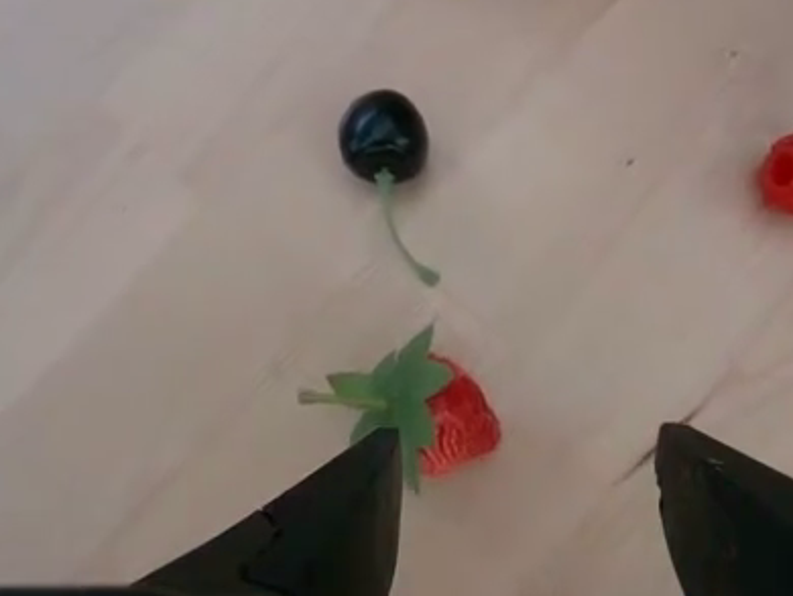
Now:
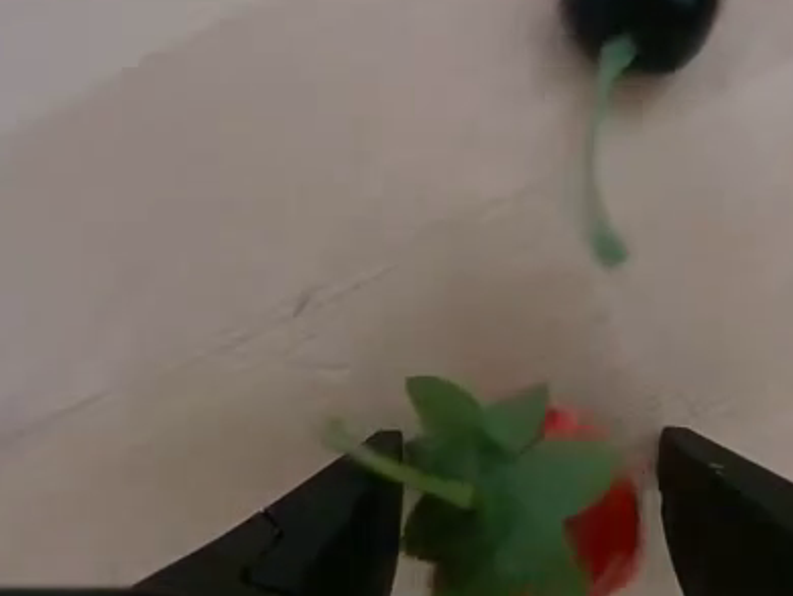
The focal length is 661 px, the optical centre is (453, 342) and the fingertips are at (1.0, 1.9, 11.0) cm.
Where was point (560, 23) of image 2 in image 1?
[352, 173]
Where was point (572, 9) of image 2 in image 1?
[352, 166]
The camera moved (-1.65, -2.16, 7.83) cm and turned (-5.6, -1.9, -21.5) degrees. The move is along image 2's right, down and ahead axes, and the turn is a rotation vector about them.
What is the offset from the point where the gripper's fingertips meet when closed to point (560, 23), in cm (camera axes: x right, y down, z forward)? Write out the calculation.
Same point in image 1: (352, 173)
Lens distortion: small
Corrected for the turn = (352, 173) rotated by (5.6, 1.9, 21.5) degrees = (454, 82)
Shift in x = 454 - 560 = -106 px
Pixels from centre = 454 - 453 = 1 px
Depth = (focal length * move right - pixels from centre * move ahead) / shift = (661 * (-1.65) - 1 * 7.83) / (-106) = (-1090.65 - 7.83) / (-106) = -1098.48 / (-106) = 10.4 cm
Right of the camera = (x - centre x) * depth / focal length = (560 - 453) * 10.4 / 661 = 1.7 cm
Down from the camera = (y - centre y) * depth / focal length = (23 - 342) * 10.4 / 661 = -5.0 cm
From the fingertips = (right, down, depth) - fingertips = (1.7, -5.0, 10.4) - (1.0, 1.9, 11.0) = (0.7, -6.9, -0.6) cm
Between the fingers? no
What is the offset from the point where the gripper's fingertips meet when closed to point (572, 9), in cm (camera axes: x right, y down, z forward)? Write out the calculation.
Same point in image 1: (352, 166)
Lens distortion: small
Corrected for the turn = (352, 166) rotated by (5.6, 1.9, 21.5) degrees = (457, 75)
Shift in x = 457 - 572 = -115 px
Pixels from centre = 457 - 453 = 4 px
Depth = (focal length * move right - pixels from centre * move ahead) / shift = (661 * (-1.65) - 4 * 7.83) / (-115) = (-1090.65 - 31.32) / (-115) = -1121.97 / (-115) = 9.8 cm
Right of the camera = (x - centre x) * depth / focal length = (572 - 453) * 9.8 / 661 = 1.8 cm
Down from the camera = (y - centre y) * depth / focal length = (9 - 342) * 9.8 / 661 = -4.9 cm
From the fingertips = (right, down, depth) - fingertips = (1.8, -4.9, 9.8) - (1.0, 1.9, 11.0) = (0.8, -6.8, -1.2) cm
Between the fingers? no
